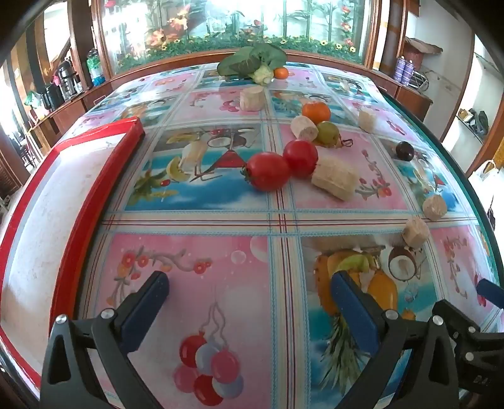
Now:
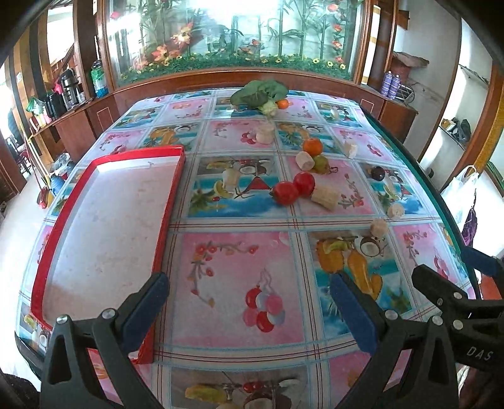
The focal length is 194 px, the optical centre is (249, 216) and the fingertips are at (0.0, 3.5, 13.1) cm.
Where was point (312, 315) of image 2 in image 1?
[292, 387]
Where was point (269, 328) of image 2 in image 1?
[214, 401]
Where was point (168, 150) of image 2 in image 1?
[125, 125]
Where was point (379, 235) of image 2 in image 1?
[415, 243]
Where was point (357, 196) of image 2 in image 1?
[381, 182]
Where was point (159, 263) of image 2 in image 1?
[71, 277]
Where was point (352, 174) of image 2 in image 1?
[372, 151]
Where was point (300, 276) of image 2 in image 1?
[280, 320]
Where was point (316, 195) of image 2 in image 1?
[319, 176]
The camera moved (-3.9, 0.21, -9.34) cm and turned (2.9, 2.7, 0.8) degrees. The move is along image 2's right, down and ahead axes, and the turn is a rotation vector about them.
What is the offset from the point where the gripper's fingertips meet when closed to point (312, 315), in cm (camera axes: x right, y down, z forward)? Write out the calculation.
In image 1: (292, 387)
Lens distortion: too large to triangulate
Estimated depth ≈ 16.2 cm
Right of the camera ≈ 6.1 cm
Down from the camera ≈ 9.5 cm
From the fingertips = (right, down, depth) − fingertips = (6.1, 9.5, 16.2) − (0.0, 3.5, 13.1) = (6.1, 6.0, 3.1) cm
Between the fingers? no
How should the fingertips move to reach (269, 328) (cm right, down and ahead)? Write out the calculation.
In image 1: (214, 401)
Lens distortion: too large to triangulate
Estimated depth ≈ 15.5 cm
Right of the camera ≈ 1.8 cm
Down from the camera ≈ 10.2 cm
From the fingertips = (right, down, depth) − fingertips = (1.8, 10.2, 15.5) − (0.0, 3.5, 13.1) = (1.8, 6.7, 2.4) cm
Between the fingers? no
